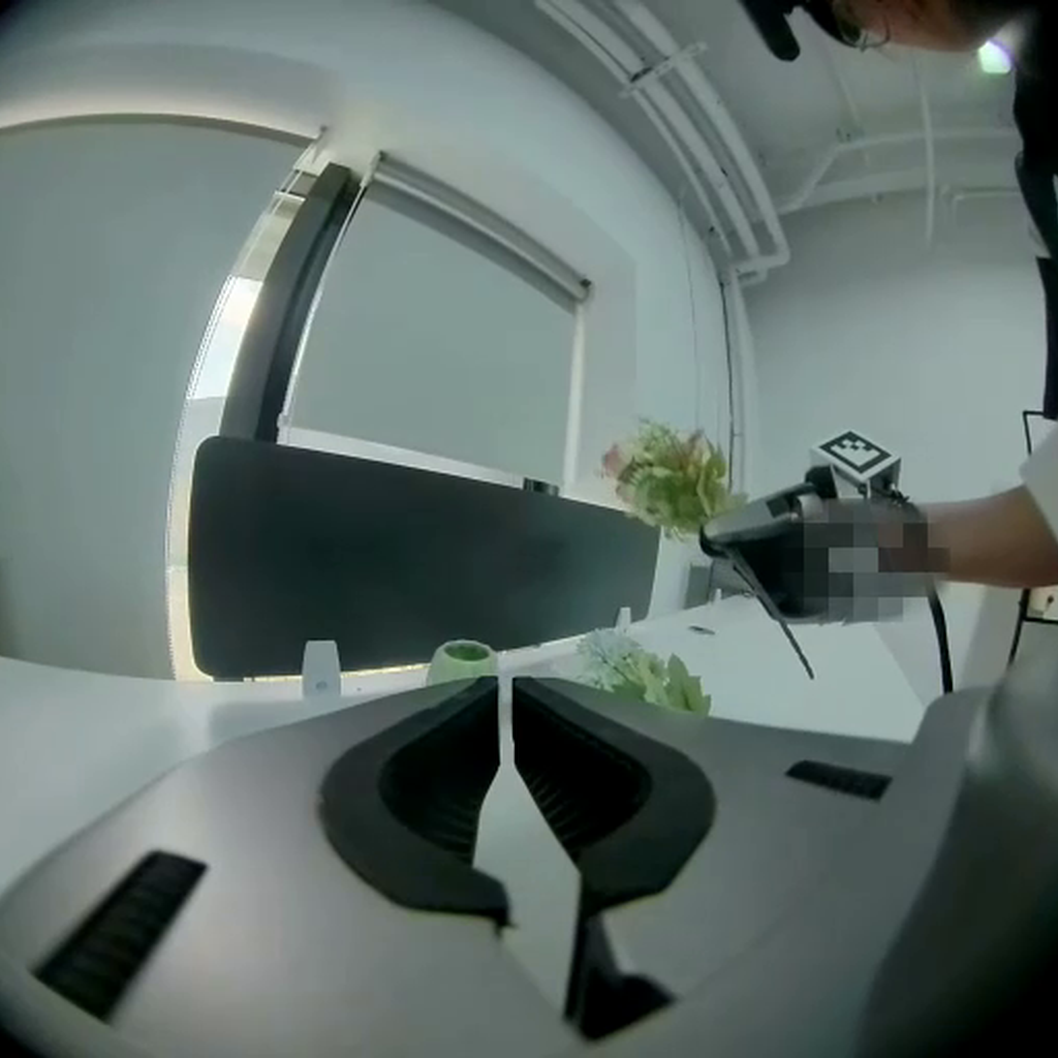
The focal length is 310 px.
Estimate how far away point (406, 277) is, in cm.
54.0
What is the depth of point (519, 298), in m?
0.723
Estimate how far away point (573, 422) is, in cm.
86.6
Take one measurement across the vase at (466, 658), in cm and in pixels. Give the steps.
Physical span ≈ 3.9 cm
Edges: (430, 665), (495, 654)
Apparent span = √((495 − 430)² + (665 − 654)²) = 66 px
